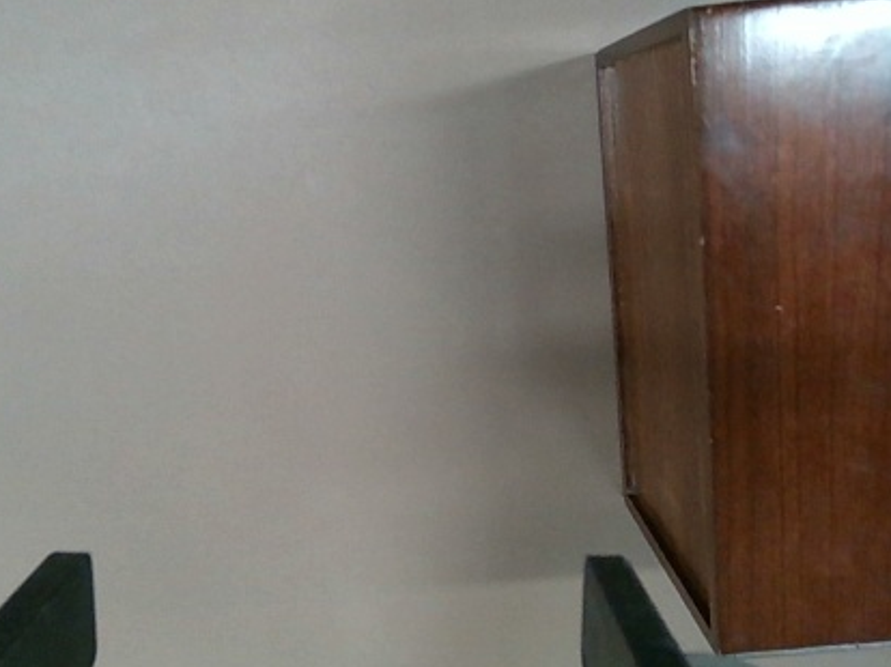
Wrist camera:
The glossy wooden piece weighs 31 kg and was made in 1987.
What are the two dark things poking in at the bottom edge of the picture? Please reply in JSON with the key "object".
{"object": "gripper fingers"}
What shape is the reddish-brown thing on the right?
It is boxy, with flat sides and straight edges.
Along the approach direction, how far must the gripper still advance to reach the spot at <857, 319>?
0.258 m
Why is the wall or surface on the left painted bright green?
It isn't green; it's a plain greyish beige.
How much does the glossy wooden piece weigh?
31 kg
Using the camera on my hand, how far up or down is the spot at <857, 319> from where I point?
0.022 m up
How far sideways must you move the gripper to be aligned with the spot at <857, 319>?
0.246 m right
